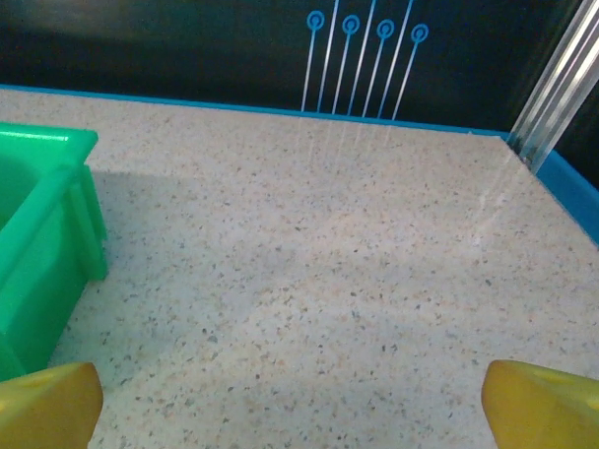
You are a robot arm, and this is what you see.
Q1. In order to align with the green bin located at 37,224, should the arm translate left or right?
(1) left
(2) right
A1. 1

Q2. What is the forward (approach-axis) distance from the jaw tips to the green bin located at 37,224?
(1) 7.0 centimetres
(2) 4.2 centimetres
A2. 1

